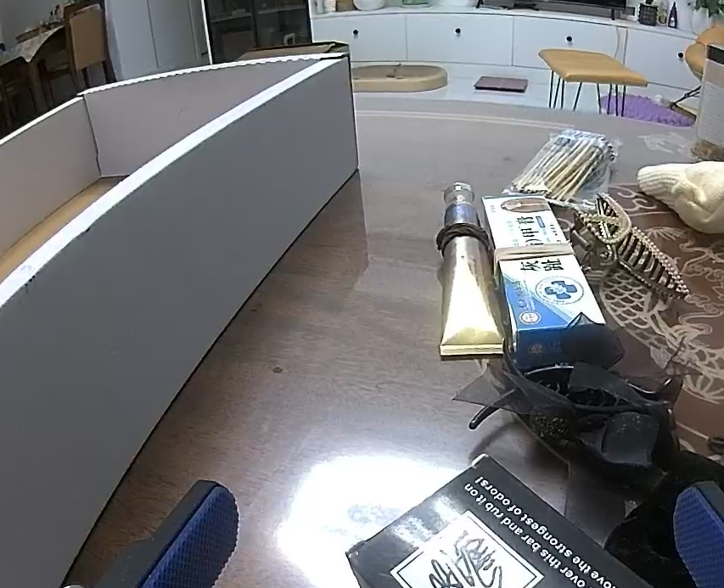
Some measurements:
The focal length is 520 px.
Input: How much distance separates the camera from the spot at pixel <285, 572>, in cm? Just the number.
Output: 17.1
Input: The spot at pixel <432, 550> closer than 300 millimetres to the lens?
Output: Yes.
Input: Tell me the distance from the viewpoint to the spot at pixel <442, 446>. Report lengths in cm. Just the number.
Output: 21.0
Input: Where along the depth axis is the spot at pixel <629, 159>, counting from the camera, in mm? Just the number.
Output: 446
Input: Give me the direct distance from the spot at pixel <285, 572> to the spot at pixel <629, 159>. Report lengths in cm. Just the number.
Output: 45.9
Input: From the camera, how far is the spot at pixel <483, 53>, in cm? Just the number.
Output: 286.6
